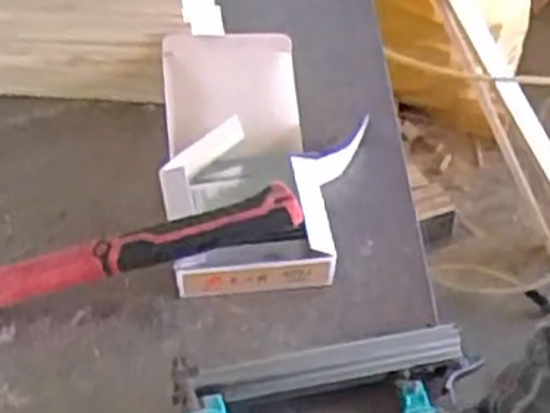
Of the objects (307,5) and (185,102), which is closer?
(185,102)

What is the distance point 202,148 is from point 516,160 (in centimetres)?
119.0

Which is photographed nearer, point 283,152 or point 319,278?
point 319,278

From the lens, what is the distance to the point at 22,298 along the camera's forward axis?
27.54 inches

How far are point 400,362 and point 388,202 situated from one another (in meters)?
0.20

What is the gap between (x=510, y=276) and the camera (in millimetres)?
1739

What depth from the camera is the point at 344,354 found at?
65.2cm

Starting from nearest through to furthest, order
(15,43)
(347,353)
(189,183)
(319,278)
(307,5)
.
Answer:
(347,353)
(319,278)
(189,183)
(15,43)
(307,5)

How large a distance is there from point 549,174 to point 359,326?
3.841ft

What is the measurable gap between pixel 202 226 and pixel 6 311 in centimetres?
16.3

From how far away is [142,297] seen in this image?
720mm

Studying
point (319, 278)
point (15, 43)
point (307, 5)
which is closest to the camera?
point (319, 278)

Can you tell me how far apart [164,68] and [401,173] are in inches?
9.46

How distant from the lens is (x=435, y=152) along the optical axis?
2.04 metres

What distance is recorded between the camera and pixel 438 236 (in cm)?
185.9

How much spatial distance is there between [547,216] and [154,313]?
1.28 metres

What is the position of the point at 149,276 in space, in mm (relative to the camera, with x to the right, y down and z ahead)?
(-97, 55, 722)

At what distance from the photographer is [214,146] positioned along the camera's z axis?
0.80 metres

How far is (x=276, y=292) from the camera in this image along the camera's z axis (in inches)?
28.89

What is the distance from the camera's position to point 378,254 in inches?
29.97

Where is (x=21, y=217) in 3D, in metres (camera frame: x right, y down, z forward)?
(-0.217, 0.010, 0.807)

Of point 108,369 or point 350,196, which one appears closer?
point 108,369

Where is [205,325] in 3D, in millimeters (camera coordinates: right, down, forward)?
(-53, 91, 709)
